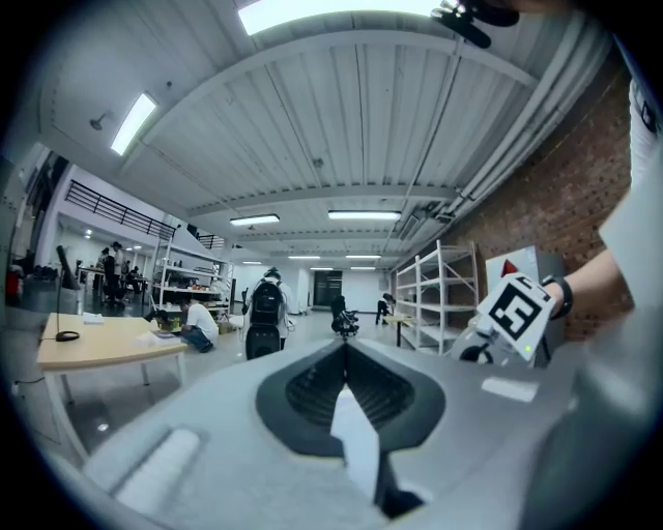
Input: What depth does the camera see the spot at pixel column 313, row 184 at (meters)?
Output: about 2.18 meters
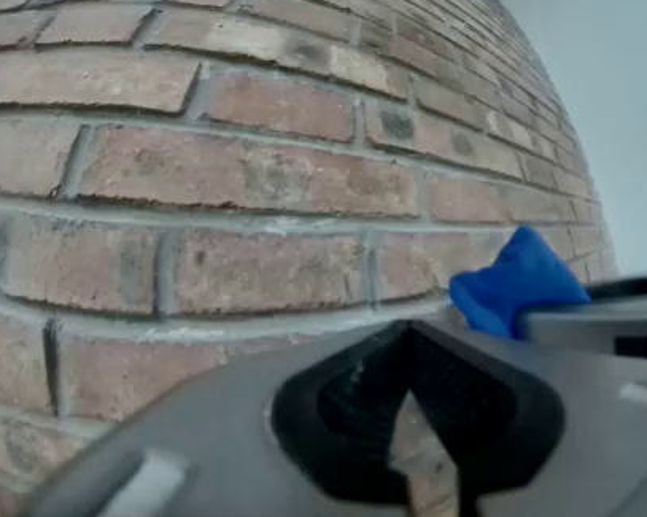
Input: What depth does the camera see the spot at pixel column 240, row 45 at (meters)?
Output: about 0.15 meters
